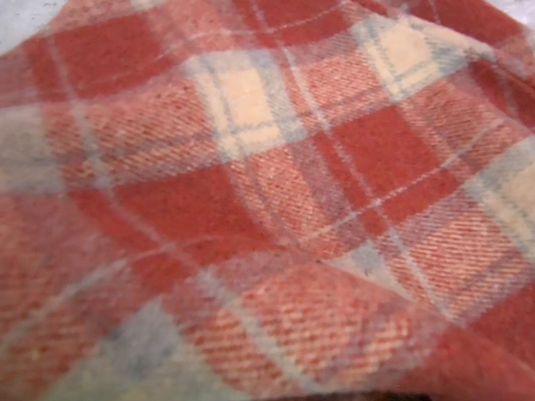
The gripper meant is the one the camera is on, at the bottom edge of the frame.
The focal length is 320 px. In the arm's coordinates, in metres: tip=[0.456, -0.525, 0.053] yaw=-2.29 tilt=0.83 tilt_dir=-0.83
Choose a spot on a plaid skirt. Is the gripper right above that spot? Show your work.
Plaid skirt: at (281, 176)
Where the gripper would land: (289, 387)
Gap right in the picture ~ -0.002 m
Gap up in the picture ~ 0.070 m
Picture right, in the arm's axes = (cos(yaw), sin(yaw)) = (cos(-2.29), sin(-2.29)) = (-0.659, -0.752)
Picture up, in the arm's axes = (-sin(yaw), cos(yaw)) = (0.752, -0.659)
Move = gap right * picture right + gap up * picture up = -0.002 * (-0.659, -0.752) + 0.070 * (0.752, -0.659) = (0.054, -0.045) m
New position = tip + move = (0.456, -0.525) + (0.054, -0.045) = (0.510, -0.570) m
Length of the move = sqrt(0.054**2 + (-0.045)**2) = 0.070 m
Lined up (within 0.02 m)? 0.070 >= 0.02, so no
